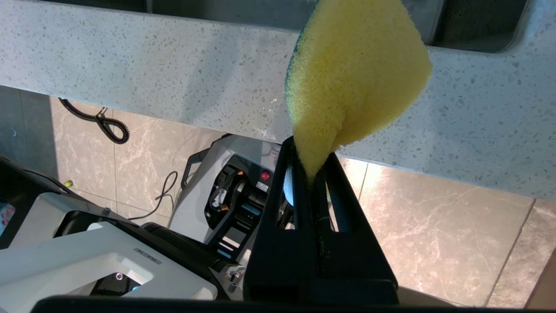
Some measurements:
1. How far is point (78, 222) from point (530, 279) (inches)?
About 56.4 inches
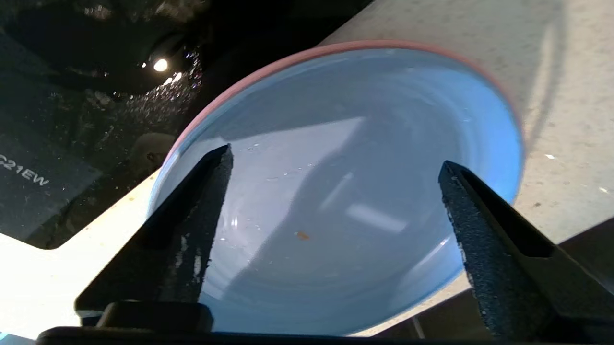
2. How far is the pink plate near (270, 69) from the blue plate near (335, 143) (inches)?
About 2.4 inches
